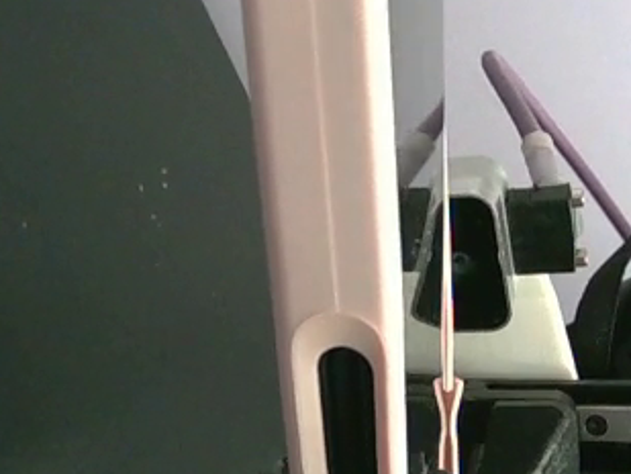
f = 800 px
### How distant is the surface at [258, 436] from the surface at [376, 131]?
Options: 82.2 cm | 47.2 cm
47.2 cm

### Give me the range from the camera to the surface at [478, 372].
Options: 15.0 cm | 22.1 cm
22.1 cm

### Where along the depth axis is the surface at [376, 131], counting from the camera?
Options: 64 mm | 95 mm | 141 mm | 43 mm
64 mm

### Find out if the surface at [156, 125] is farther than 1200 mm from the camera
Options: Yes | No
No

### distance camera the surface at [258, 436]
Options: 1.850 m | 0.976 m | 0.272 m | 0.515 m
0.515 m

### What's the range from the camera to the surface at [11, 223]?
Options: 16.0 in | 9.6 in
16.0 in

